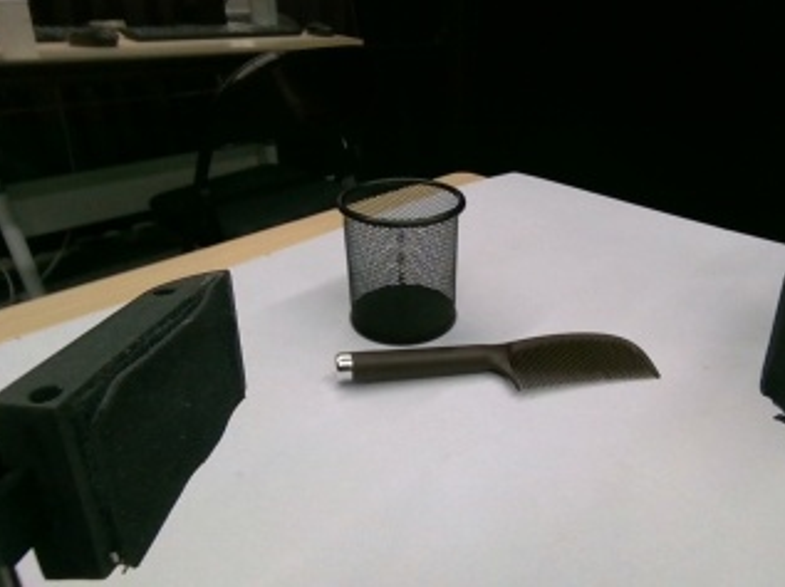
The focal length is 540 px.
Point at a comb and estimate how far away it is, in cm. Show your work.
Location: (501, 360)
Endpoints: (349, 379), (647, 354)
Apparent size = sqrt((647 - 349)^2 + (379 - 354)^2) = 299 px
Physical size: about 21.1 cm
Distance = focal length * physical size / apparent size = 540 * 21.1 / 299 = 38.1 cm
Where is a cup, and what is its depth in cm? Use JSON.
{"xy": [402, 258], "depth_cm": 36.0}
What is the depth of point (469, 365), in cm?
36.2
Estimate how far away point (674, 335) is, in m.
0.416
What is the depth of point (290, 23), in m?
1.647
